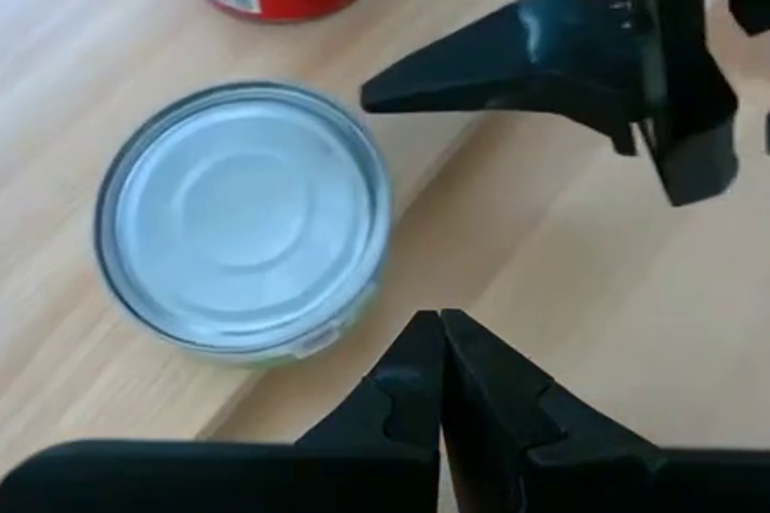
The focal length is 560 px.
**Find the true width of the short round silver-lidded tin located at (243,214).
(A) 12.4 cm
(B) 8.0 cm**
B

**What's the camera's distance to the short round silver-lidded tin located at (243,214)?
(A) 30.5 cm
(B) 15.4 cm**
B

